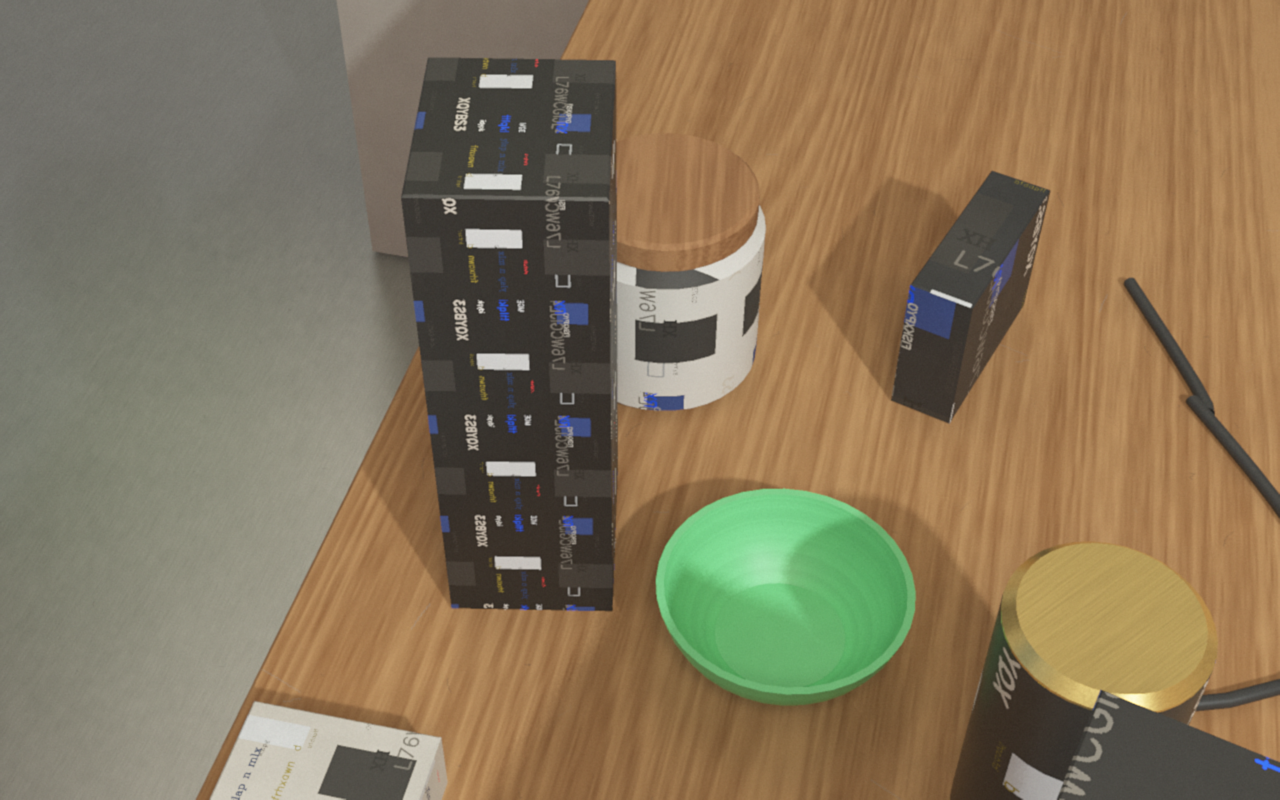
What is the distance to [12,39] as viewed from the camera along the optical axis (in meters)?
2.371

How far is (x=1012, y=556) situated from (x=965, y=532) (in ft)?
0.072

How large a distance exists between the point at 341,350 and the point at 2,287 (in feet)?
1.438

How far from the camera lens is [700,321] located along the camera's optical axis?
27.32 inches

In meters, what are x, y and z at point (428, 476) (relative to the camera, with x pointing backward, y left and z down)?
(-0.709, 0.091, 0.033)

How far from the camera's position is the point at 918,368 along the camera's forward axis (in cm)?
72.0

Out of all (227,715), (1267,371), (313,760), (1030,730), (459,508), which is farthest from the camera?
(227,715)

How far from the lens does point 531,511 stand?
0.615m

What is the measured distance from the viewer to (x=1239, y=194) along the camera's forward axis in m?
0.849

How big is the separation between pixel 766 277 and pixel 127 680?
3.373ft

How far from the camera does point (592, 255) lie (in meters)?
0.525

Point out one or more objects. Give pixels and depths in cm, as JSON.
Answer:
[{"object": "bowl", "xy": [785, 595], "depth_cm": 66.0}, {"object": "box", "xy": [968, 295], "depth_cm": 68.6}]

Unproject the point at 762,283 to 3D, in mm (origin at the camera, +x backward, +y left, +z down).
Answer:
(-798, -59, -57)

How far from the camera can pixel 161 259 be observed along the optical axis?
2.034 m

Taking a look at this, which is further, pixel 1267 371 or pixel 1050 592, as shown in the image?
pixel 1267 371

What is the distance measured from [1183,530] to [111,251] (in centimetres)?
163.6

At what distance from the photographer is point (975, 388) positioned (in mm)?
748

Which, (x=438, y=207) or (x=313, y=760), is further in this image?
(x=313, y=760)
